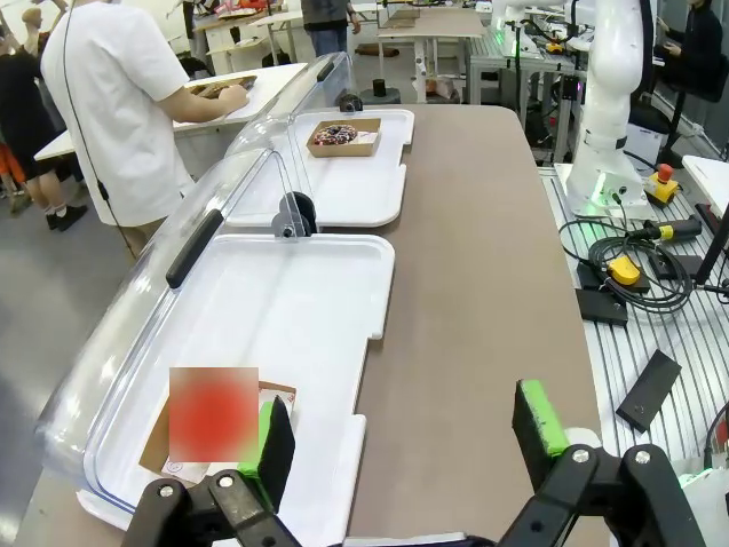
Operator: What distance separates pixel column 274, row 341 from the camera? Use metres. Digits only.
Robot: 0.494
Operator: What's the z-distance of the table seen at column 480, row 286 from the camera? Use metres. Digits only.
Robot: 0.538
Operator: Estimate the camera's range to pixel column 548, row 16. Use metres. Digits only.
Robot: 2.406
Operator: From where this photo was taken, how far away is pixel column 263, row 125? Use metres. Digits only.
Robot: 0.550
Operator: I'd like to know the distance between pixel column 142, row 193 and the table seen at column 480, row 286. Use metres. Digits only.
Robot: 0.849
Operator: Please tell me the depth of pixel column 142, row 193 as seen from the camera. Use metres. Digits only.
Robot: 0.938
